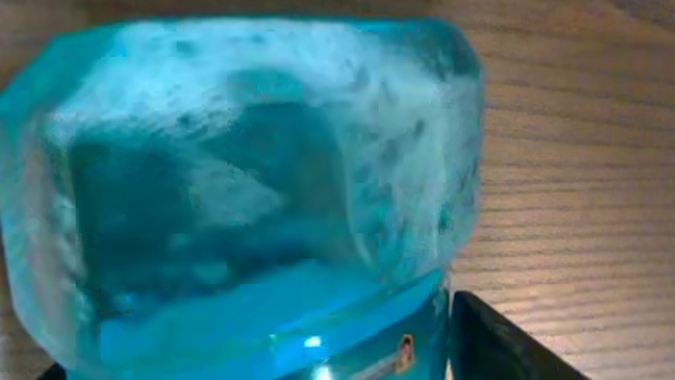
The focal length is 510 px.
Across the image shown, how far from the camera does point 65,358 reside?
64 millimetres

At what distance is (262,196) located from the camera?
0.066 m

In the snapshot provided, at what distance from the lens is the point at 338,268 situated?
71 mm

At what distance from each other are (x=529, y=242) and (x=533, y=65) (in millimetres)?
42

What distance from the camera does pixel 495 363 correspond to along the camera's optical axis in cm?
7.3

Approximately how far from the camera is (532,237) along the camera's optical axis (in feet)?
0.432

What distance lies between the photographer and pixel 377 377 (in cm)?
7.4

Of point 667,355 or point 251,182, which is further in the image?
point 667,355

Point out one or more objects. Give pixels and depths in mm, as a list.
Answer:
- bottle (246,180): 65 mm

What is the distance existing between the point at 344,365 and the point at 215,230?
0.025 meters

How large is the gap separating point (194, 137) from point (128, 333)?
25 mm

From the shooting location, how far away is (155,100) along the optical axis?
0.199 ft

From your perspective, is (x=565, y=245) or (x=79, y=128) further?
(x=565, y=245)

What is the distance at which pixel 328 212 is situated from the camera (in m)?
0.070

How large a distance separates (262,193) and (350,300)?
0.019 meters

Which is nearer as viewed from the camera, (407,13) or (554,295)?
(407,13)

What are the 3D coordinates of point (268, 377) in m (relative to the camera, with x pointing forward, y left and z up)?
(0.065, 0.009, -0.024)

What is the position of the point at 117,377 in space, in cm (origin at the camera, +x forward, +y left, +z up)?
(6.1, 2.7, -2.3)
